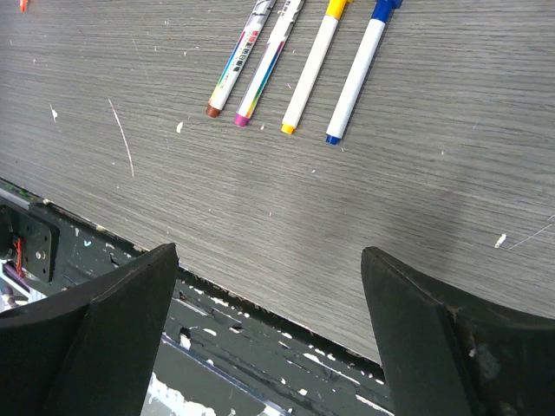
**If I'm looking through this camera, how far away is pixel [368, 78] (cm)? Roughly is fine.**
Pixel [368, 78] sits about 20 cm away.

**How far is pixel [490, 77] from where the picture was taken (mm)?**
Its depth is about 169 mm.

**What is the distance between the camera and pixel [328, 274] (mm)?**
Close to 224 mm.

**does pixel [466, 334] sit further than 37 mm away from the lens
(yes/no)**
yes

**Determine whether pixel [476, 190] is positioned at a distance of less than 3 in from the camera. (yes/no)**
no

